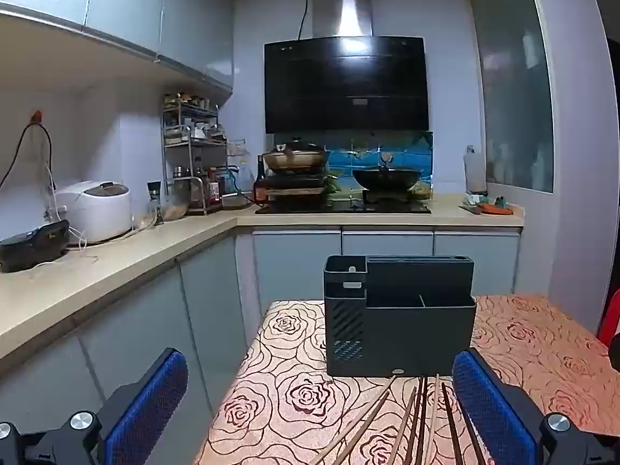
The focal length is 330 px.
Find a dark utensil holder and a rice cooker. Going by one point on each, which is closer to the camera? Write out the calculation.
Dark utensil holder: at (394, 312), depth ≈ 42.6 cm
Rice cooker: at (96, 208), depth ≈ 91.5 cm
Compare the depths: 42.6 < 91.5
Closer to the camera: dark utensil holder
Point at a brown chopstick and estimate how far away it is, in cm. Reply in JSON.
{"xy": [459, 460], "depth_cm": 28.6}
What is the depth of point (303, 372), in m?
0.48
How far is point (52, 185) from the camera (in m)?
0.96
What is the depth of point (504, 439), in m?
0.07
